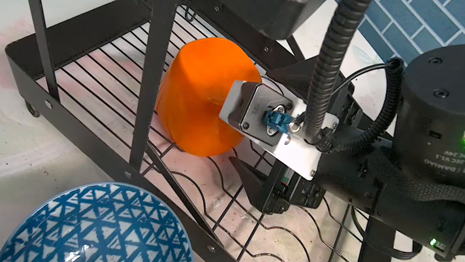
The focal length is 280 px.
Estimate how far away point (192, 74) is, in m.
0.269
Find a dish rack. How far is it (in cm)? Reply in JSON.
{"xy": [89, 65], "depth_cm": 35.0}
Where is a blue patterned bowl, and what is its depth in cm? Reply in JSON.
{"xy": [103, 243], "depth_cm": 22.7}
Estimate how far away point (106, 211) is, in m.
0.221
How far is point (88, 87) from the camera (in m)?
0.331
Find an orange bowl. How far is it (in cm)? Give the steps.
Pixel: (211, 62)
Edge pixels: (188, 152), (224, 39)
Span in pixels = sqrt((224 - 188)^2 + (152 - 39)^2) = 119 px
Actual span: about 12.2 cm
Depth = focal length * actual span / span in pixels = 280 * 12.2 / 119 = 28.7 cm
